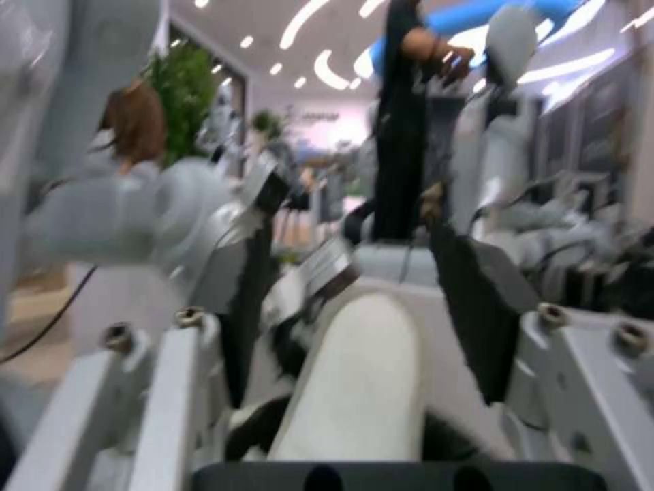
### Report the depth value at point column 437, row 384. Answer in cm.
61.2

### distance camera point column 440, row 320
Answer in cm.
60.6

